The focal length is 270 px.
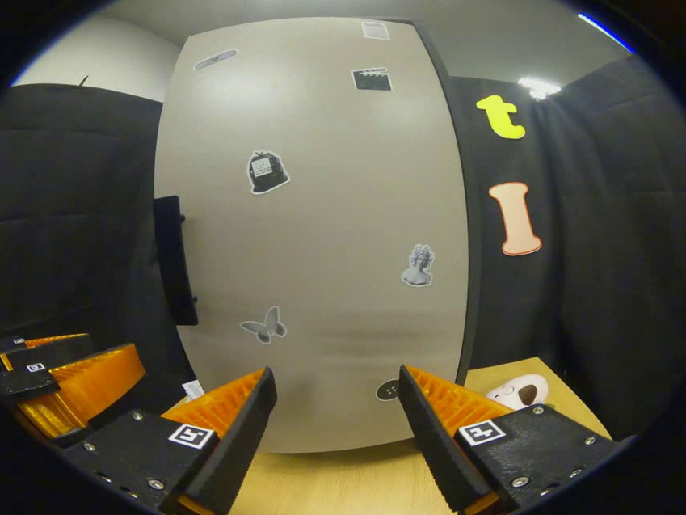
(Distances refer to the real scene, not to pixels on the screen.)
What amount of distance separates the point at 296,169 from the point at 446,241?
0.605 feet

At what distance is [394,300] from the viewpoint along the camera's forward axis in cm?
27.5

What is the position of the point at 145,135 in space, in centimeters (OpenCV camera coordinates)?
(-78.1, -55.2, 68.6)

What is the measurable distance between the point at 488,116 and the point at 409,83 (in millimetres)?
867

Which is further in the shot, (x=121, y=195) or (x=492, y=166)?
(x=492, y=166)

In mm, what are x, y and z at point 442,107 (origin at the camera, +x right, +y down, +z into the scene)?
(127, -214, 255)

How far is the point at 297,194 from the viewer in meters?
0.246

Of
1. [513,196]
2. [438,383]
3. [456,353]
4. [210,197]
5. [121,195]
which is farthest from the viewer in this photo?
[513,196]

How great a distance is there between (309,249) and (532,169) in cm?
97.8

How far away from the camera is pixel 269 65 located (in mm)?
217

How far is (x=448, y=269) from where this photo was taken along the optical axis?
280 mm

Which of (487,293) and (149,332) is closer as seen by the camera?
(149,332)

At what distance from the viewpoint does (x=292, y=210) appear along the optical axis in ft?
0.811

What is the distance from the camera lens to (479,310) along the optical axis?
0.756m

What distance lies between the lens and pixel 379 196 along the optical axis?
25.9cm

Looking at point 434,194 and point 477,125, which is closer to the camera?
point 434,194

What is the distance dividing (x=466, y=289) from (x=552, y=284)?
0.731 m

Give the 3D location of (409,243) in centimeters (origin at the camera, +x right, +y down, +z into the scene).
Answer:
(7.1, -1.7, 26.9)

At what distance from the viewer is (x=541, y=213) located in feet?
2.351

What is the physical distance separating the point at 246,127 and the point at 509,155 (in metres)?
0.964

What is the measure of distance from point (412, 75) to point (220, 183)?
0.282 meters

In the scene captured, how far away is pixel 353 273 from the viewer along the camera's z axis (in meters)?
0.264

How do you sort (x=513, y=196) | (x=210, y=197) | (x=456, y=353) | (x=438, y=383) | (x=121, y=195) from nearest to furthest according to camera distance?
(x=438, y=383) < (x=210, y=197) < (x=456, y=353) < (x=121, y=195) < (x=513, y=196)
